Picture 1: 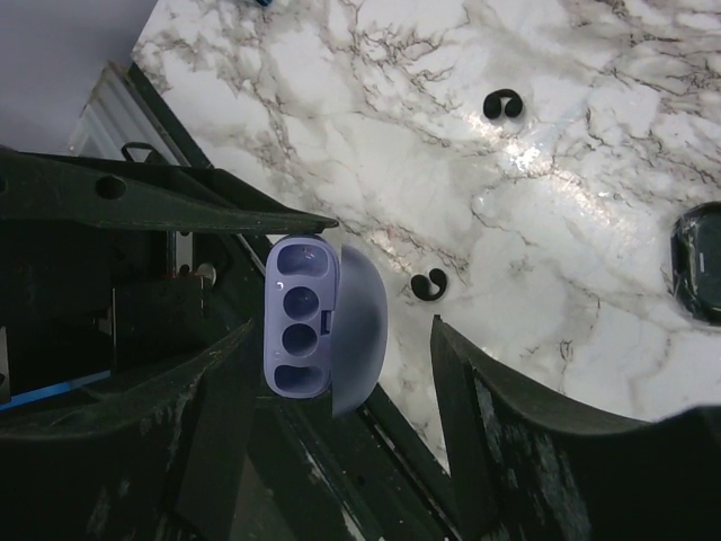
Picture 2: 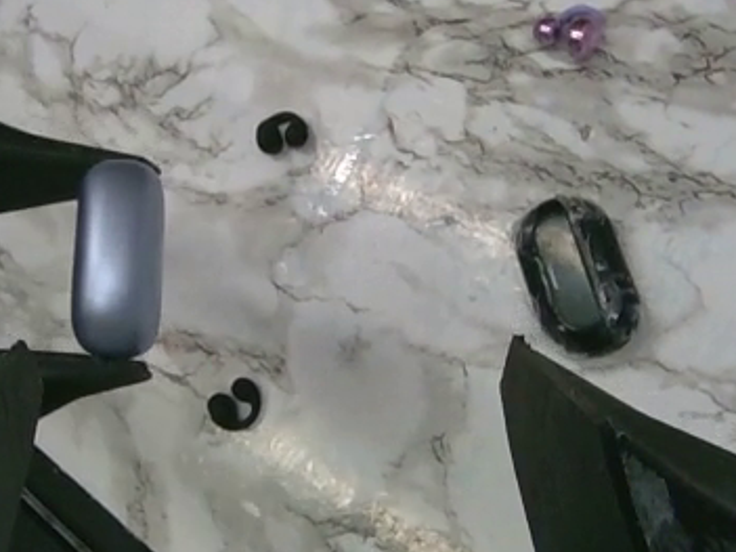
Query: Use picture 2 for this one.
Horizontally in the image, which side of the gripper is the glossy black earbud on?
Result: left
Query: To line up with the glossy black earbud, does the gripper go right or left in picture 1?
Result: right
